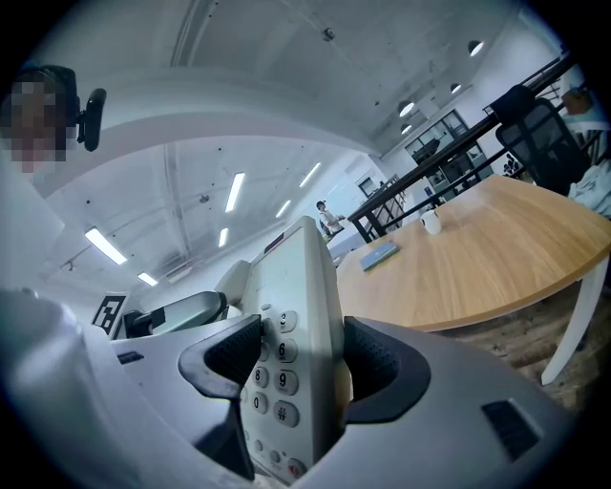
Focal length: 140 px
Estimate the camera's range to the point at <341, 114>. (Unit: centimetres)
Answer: I'd estimate 272 cm.
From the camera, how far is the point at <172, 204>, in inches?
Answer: It's roughly 95 in from the lens.
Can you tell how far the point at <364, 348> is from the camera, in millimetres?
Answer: That's 62 mm.
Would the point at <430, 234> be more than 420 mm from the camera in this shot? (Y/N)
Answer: Y
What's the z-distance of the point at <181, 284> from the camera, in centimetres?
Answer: 413 cm or so.
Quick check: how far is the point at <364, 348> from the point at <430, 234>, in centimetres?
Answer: Looks like 75 cm.
